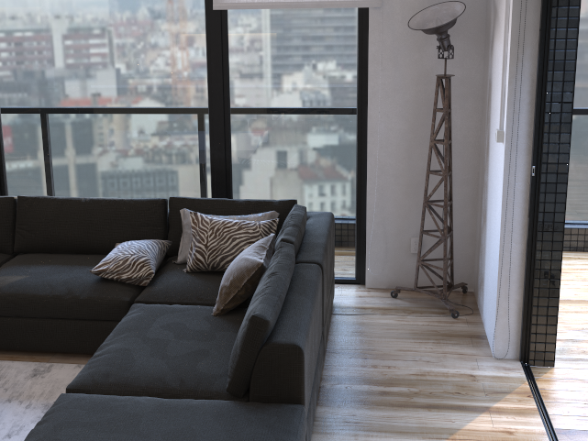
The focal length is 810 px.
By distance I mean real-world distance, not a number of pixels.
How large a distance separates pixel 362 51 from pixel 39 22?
6.89 feet

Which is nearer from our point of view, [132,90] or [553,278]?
[553,278]

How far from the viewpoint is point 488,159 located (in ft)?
15.2

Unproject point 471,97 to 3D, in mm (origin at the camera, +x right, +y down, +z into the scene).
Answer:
(1074, -748, 4959)

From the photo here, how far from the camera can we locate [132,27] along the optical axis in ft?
16.9

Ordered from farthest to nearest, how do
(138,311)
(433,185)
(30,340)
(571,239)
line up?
(571,239) > (433,185) > (30,340) > (138,311)

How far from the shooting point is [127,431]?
2914 mm

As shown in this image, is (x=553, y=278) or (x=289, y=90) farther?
(x=289, y=90)

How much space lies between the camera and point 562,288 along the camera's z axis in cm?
543

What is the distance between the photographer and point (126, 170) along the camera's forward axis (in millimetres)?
5405

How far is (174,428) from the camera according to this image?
116 inches

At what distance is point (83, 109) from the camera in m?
5.32

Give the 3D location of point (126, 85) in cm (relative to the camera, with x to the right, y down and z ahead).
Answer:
(-110, -88, 525)

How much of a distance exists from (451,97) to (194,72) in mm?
1622

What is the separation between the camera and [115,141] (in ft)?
17.6

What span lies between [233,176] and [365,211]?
2.93 feet

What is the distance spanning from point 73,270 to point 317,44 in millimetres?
2018

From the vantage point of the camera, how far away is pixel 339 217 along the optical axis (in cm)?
534

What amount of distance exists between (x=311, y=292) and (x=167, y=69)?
2.19 m

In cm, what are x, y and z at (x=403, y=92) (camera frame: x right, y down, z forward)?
(67, -79, 499)

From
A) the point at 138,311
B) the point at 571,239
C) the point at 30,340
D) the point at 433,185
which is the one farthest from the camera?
the point at 571,239

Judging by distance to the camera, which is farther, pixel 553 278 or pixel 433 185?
pixel 433 185

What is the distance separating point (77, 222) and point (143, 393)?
1.89 metres
